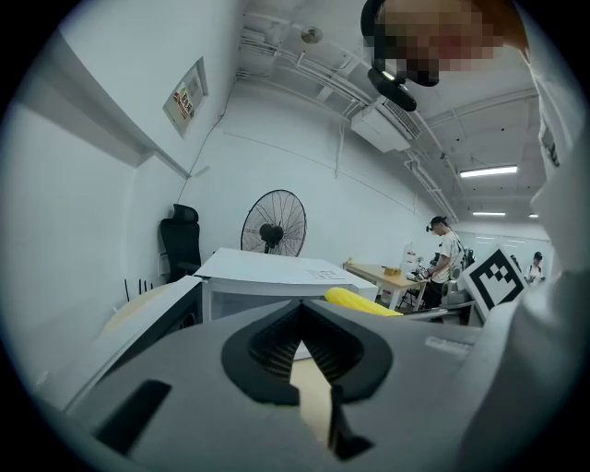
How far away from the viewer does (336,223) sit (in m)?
2.020

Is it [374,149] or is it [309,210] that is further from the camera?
[374,149]

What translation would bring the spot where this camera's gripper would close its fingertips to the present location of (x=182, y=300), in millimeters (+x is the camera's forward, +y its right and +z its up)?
(33, -161, -36)

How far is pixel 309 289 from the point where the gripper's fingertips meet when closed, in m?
0.201

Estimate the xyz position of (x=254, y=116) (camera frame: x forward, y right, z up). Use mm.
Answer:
(1459, -565, 1537)

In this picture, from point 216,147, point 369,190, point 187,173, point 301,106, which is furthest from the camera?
point 369,190

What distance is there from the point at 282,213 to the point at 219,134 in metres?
1.310

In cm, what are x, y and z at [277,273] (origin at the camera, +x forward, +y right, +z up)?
(33.1, -4.9, -9.7)

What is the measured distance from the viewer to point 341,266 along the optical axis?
214.0 centimetres

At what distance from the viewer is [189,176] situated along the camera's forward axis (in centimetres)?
118.0

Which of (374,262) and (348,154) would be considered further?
(374,262)

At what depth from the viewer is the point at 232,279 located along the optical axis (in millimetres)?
237

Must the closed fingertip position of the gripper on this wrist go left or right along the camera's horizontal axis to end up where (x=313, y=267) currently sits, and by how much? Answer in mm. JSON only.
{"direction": "right", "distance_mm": 44}

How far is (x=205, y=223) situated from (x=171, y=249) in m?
0.535

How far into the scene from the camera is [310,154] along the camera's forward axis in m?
1.789

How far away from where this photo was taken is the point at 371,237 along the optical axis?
2.332 metres

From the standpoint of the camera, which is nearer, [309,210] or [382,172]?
[309,210]

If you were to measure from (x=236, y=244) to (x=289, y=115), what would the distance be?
1896 mm

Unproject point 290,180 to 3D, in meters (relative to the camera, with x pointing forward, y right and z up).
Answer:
(1.723, -0.093, 0.692)

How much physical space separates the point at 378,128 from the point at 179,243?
2.877m

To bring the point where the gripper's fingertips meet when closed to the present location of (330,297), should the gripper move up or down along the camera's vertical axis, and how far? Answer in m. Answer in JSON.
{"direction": "down", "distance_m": 0.040}

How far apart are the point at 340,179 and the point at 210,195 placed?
1.788 meters

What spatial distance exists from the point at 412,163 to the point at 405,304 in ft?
9.421

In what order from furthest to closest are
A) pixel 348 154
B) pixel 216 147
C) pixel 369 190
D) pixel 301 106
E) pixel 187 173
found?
pixel 369 190 > pixel 348 154 > pixel 301 106 > pixel 216 147 > pixel 187 173

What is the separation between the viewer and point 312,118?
1734mm

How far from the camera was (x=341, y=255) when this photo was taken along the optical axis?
2114 millimetres

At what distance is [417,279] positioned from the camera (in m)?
1.528
